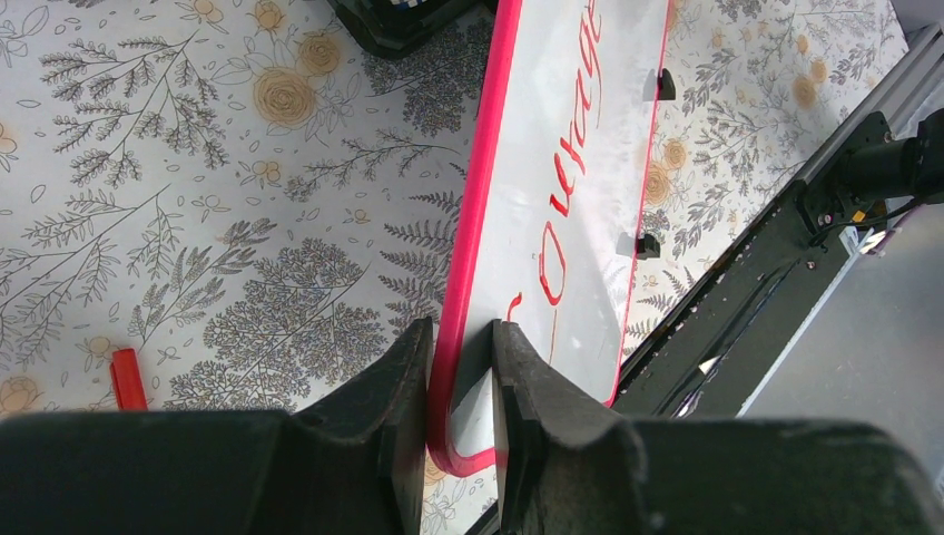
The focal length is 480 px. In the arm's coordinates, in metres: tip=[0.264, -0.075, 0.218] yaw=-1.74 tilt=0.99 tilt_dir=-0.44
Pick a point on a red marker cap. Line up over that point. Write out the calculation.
Red marker cap: at (126, 373)
Spot straight below the gripper: (467, 332)
Gap right in the image ~ -0.137 m
Gap up in the image ~ -0.034 m
Image right, in the arm's axes = (cos(yaw), sin(yaw)) = (cos(-1.74), sin(-1.74)) = (-0.168, -0.986)
Image up, in the arm's axes = (-sin(yaw), cos(yaw)) = (0.986, -0.168)
Move = gap right * image right + gap up * image up = -0.137 * (-0.168, -0.986) + (-0.034) * (0.986, -0.168) = (-0.011, 0.141) m
Target = tip + move = (0.264, -0.075) + (-0.011, 0.141) = (0.253, 0.066) m
Distance to move = sqrt((-0.011)**2 + 0.141**2) = 0.141 m
Lined up before the move (within 0.02 m)? 0.141 >= 0.02, so no
